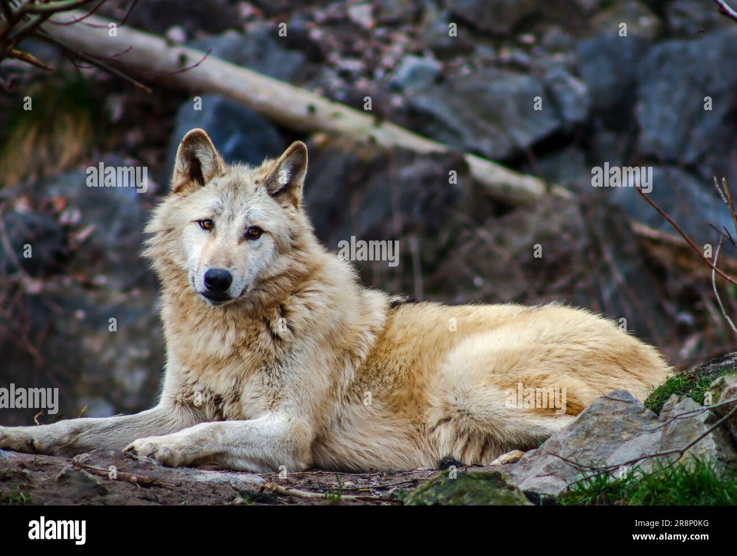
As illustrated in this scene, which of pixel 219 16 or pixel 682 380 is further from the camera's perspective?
pixel 219 16

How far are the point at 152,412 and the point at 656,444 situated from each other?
361cm

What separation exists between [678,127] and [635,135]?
2.65 ft

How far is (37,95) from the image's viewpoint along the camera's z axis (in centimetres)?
1301

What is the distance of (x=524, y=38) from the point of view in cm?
1636

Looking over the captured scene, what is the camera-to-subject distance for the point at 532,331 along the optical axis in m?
5.86

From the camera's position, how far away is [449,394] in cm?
569

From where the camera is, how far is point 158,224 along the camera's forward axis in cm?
605

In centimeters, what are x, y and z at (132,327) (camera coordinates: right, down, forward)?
(-366, 77, 1128)

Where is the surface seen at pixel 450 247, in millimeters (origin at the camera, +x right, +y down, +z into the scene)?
(1324, -490, 11719)

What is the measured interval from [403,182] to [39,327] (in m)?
6.03

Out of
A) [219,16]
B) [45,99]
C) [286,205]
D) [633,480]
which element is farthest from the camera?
[219,16]

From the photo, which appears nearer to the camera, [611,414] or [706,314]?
[611,414]

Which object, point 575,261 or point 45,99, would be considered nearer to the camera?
point 575,261

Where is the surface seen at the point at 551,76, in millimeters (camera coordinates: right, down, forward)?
(3829, -4209, 15188)

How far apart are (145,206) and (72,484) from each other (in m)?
9.17

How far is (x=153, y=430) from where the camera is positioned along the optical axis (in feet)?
18.2

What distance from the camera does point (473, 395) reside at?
5570mm

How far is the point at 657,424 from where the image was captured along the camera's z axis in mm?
4363

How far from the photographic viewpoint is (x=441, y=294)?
11289 mm

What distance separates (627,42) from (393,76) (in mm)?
5092

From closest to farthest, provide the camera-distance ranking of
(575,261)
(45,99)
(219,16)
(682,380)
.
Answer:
(682,380), (575,261), (45,99), (219,16)

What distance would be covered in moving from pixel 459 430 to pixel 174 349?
7.73 ft
